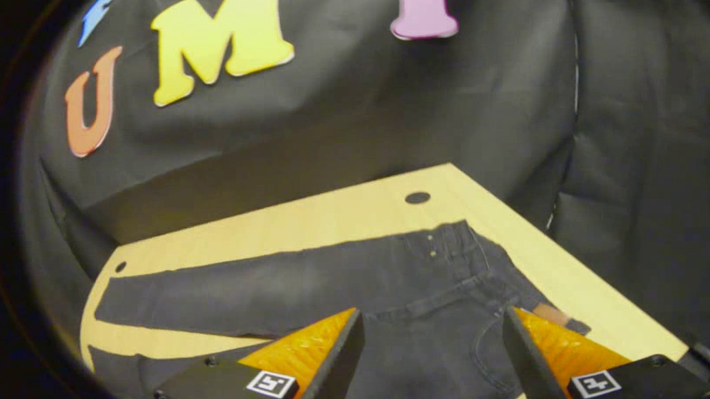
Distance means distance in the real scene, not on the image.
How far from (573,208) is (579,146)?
0.250 metres

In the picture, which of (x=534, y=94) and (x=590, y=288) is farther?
(x=534, y=94)

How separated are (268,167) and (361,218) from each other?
26.9cm

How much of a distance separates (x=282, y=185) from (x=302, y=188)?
51mm

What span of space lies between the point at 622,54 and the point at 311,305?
39.92 inches

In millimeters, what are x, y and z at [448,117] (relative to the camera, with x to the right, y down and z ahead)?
(229, -238, 661)

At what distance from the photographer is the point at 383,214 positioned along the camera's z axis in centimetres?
54.6

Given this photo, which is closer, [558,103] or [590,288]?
[590,288]

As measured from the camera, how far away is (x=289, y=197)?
697 mm

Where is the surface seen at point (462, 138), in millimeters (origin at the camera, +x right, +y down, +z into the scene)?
(278, -185, 694)

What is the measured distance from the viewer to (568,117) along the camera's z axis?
2.046 ft

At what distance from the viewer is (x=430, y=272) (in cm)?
35.0

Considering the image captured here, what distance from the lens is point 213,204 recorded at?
0.673m

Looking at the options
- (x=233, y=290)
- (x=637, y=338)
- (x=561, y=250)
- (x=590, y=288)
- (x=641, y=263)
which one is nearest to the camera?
(x=637, y=338)

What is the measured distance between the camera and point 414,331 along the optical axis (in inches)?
10.67

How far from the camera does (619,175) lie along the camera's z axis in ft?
1.857

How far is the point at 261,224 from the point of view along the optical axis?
0.623m
